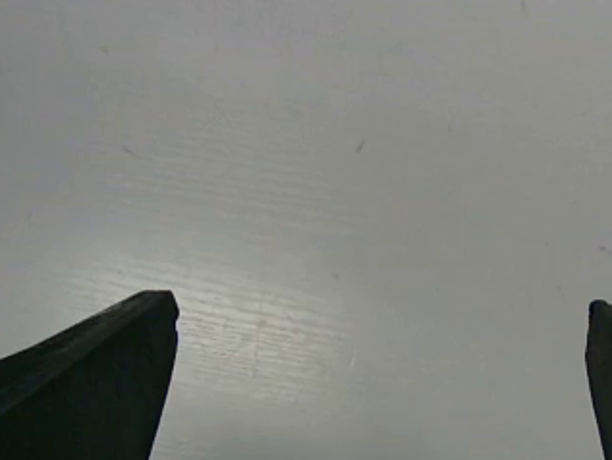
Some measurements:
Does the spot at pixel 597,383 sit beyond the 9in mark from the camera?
no

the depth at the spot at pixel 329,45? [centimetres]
Maybe 41.2cm.

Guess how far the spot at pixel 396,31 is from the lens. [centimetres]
It's about 41.6cm away.

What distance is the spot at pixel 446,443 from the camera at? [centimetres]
About 36.6cm from the camera.

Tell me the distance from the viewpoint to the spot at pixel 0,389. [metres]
About 0.099m.

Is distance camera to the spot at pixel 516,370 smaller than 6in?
no

